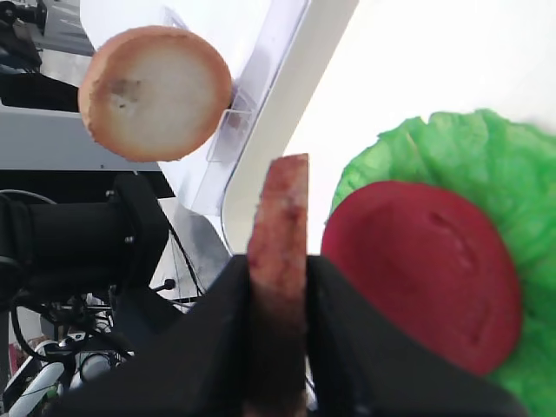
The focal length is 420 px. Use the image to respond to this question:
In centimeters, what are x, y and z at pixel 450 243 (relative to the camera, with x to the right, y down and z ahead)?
(6.0, 1.7, 15.0)

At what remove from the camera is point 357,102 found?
22.1 cm

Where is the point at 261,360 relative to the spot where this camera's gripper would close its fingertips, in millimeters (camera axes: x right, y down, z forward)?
(-4, 12, -28)

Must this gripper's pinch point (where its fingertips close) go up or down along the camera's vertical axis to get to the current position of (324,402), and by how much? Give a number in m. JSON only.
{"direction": "down", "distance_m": 0.019}

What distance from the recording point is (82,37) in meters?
1.103

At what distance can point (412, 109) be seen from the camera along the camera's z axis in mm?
196

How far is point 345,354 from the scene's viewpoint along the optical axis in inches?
2.77

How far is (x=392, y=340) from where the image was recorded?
75 mm

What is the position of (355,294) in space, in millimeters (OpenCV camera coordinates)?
(17, 22, 94)

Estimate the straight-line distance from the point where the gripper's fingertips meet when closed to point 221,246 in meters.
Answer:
2.031

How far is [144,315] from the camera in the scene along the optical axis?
456mm

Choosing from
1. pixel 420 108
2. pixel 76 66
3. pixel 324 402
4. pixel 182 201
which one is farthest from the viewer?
pixel 76 66

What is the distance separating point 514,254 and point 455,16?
0.102 meters

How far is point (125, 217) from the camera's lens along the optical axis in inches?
17.29

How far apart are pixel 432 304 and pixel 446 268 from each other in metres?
0.015

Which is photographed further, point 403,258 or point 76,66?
point 76,66

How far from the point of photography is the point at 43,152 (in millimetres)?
859

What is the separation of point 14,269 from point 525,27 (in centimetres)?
39.8

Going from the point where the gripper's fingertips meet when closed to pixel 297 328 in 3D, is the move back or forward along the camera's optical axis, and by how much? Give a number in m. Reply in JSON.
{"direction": "back", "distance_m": 0.029}

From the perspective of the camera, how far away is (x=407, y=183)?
163 mm

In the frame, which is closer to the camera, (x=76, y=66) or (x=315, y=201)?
(x=315, y=201)

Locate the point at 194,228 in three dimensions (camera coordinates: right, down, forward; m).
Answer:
(-0.472, 0.185, 2.315)

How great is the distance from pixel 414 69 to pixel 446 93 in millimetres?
20

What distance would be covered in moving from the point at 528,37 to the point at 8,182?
92.5 centimetres

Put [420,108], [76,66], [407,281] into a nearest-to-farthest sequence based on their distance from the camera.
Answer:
[407,281] → [420,108] → [76,66]

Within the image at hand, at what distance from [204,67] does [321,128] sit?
0.289 feet

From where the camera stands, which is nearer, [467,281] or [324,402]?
[324,402]
